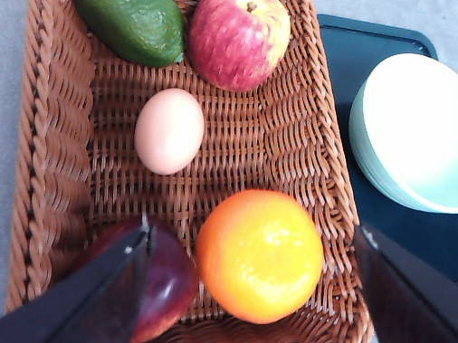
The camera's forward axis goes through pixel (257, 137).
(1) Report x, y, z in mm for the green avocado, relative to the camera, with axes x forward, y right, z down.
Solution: (261, -84, -83)
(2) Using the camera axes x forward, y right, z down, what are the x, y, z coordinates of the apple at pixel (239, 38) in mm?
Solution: (269, -12, -65)
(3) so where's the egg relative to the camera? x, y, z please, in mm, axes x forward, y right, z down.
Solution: (259, -55, -11)
